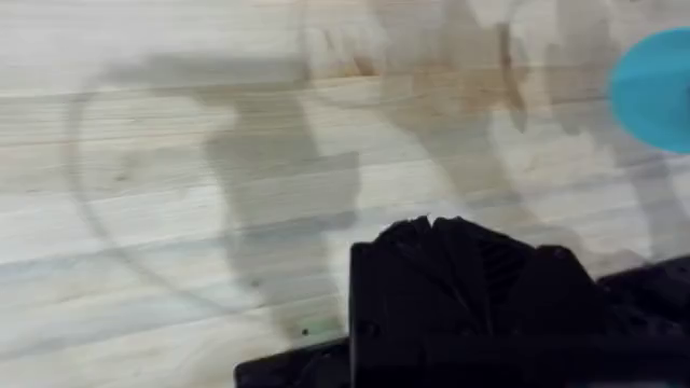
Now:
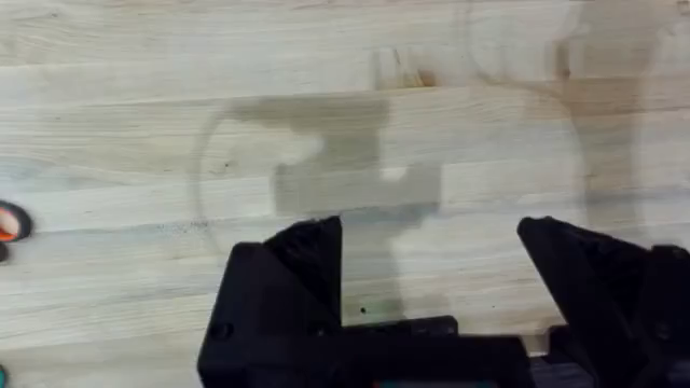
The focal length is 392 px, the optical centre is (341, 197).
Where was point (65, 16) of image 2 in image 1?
out of view
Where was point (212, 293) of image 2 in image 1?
[119, 337]
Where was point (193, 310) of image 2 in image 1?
[91, 362]
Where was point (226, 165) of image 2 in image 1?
[121, 179]
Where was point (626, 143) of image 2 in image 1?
[561, 133]
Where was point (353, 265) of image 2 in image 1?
[290, 284]
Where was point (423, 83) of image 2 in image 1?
[359, 72]
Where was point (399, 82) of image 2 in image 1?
[332, 70]
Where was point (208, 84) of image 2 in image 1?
[84, 74]
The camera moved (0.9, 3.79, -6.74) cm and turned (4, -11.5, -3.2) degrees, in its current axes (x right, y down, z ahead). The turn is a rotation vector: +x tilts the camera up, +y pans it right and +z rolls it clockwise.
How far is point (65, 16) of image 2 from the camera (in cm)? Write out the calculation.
Match in image 1: out of view, so can't triangulate
Depth by eye ≈ 42.0 cm
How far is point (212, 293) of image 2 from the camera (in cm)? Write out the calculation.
Match in image 1: (119, 337)
Lens distortion: small
Corrected for the turn = (119, 337) rotated by (-4, 11.5, 3.2) degrees = (202, 345)
Parallax in y = 345 − 293 = 52 px
Pixels from centre = 345 − 197 = 148 px
Depth = (focal length × move down − pixels from centre × move ahead) ÷ parallax = (392 × 3.79 − 148 × (-6.74)) ÷ 52 = (1485.68 − (-997.52)) ÷ 52 = 2483.2 ÷ 52 = 47.8 cm
